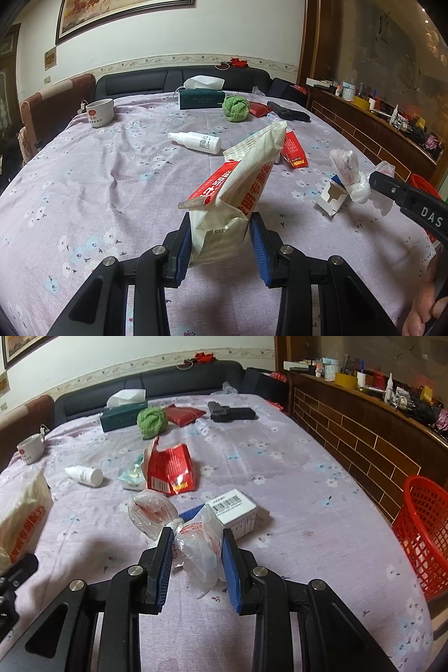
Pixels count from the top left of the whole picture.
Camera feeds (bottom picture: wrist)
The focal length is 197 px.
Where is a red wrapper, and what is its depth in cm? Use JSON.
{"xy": [171, 469], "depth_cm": 27.7}
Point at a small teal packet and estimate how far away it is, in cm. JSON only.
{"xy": [132, 475], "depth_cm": 27.2}
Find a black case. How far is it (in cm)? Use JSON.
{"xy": [231, 411], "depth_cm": 47.6}
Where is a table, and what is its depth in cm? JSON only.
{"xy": [310, 492], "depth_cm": 23.1}
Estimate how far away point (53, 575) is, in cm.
16.1
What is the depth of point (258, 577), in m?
0.072
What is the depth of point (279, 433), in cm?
38.9
